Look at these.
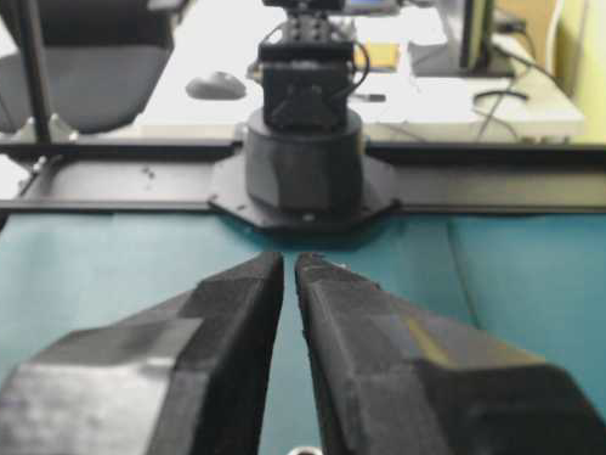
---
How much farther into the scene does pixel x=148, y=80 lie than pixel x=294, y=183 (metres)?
~1.020m

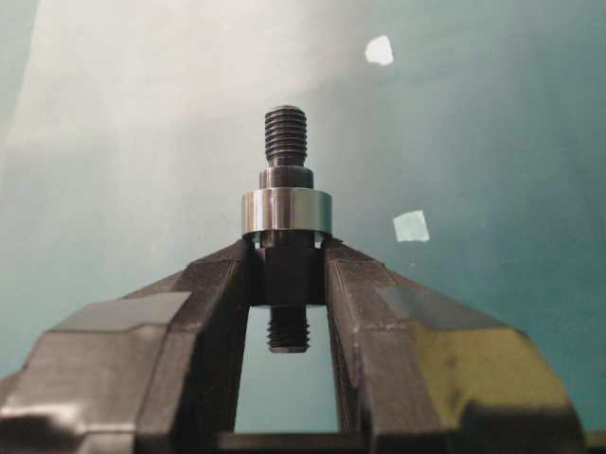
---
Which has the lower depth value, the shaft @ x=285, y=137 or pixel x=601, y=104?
The shaft @ x=285, y=137

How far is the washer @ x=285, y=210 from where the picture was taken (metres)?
~0.154m

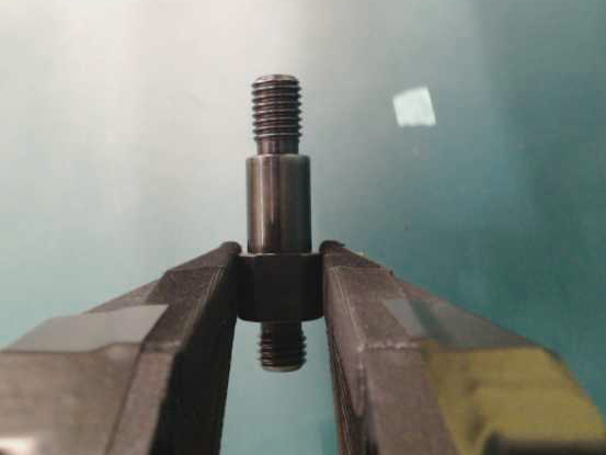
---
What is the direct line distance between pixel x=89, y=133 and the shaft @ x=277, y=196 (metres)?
~0.101m

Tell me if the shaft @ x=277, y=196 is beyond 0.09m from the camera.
Yes

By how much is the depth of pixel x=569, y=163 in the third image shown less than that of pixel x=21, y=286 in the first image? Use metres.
0.438m

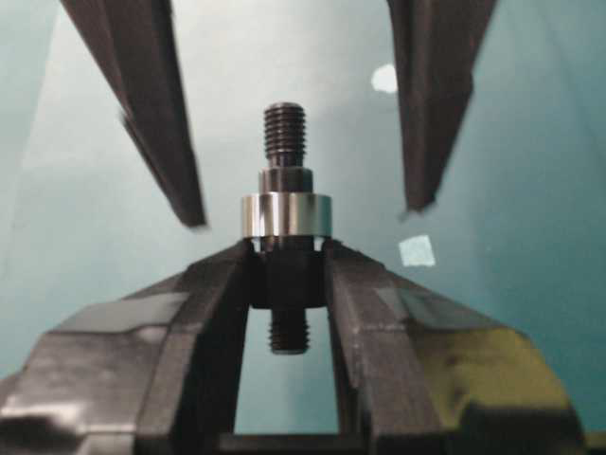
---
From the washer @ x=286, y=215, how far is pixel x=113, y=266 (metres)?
~0.112m

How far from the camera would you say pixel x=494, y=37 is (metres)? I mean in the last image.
~0.259m

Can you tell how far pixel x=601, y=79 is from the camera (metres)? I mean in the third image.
~0.206m

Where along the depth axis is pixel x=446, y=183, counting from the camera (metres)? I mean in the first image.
~0.807m

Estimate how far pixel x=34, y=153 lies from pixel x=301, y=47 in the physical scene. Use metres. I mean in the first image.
~0.395m

